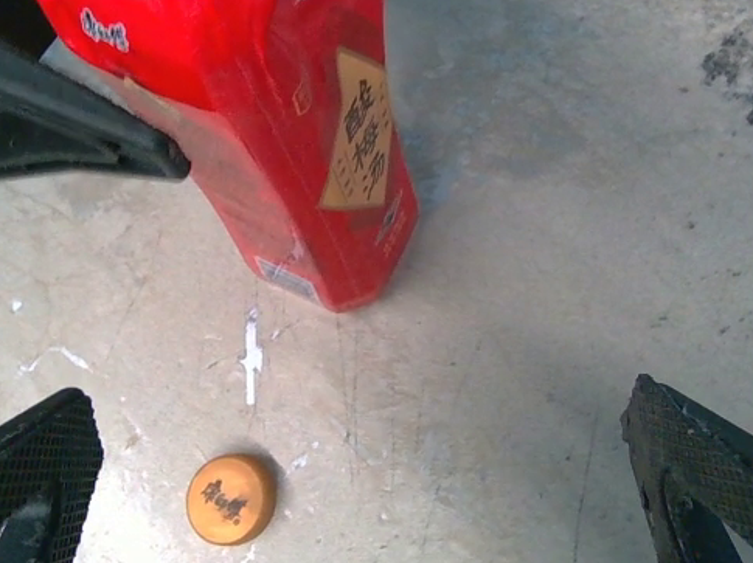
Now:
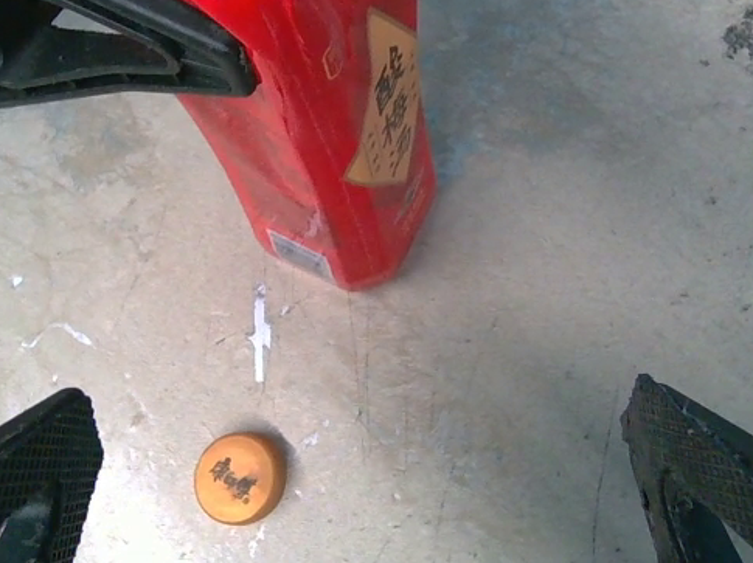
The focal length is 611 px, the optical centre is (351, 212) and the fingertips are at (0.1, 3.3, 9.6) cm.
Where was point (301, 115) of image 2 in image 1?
[274, 149]
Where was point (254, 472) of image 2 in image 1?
[244, 494]
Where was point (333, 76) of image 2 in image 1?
[302, 112]
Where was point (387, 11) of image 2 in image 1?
[355, 49]
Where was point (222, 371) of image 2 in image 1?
[215, 394]
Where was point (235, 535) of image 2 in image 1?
[226, 556]
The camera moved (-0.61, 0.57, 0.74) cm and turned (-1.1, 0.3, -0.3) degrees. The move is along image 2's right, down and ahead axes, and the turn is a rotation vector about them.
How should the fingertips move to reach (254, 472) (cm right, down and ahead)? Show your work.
Same point in image 1: (244, 494)
Lens distortion: small
Without the rotation = (244, 494) rotated by (1.1, -0.3, 0.3) degrees = (240, 480)
Shift in x = 240 − 254 = -14 px
Pixels from centre = 240 − 351 = -111 px
Depth = (focal length × move right − pixels from centre × move ahead) / shift = (611 × (-0.61) − (-111) × 0.74) / (-14) = (-372.71 − (-82.14)) / (-14) = -290.57 / (-14) = 20.8 cm
Right of the camera = (x − centre x) × depth / focal length = (254 − 351) × 20.8 / 611 = -3.3 cm
Down from the camera = (y − centre y) × depth / focal length = (472 − 212) × 20.8 / 611 = 8.9 cm
From the fingertips = (right, down, depth) − fingertips = (-3.3, 8.9, 20.8) − (0.1, 3.3, 9.6) = (-3.4, 5.6, 11.2) cm
Is that point where the fingertips would close? no
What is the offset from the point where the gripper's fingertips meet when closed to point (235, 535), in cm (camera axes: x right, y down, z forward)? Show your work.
Same point in image 1: (226, 556)
Lens distortion: small
Without the rotation = (226, 556) rotated by (1.1, -0.3, 0.3) degrees = (222, 540)
Shift in x = 222 − 235 = -13 px
Pixels from centre = 222 − 351 = -129 px
Depth = (focal length × move right − pixels from centre × move ahead) / shift = (611 × (-0.61) − (-129) × 0.74) / (-13) = (-372.71 − (-95.46)) / (-13) = -277.25 / (-13) = 21.3 cm
Right of the camera ≈ -4.1 cm
Down from the camera ≈ 11.4 cm
From the fingertips = (right, down, depth) − fingertips = (-4.1, 11.4, 21.3) − (0.1, 3.3, 9.6) = (-4.2, 8.1, 11.7) cm
Is that point where the fingertips would close? no
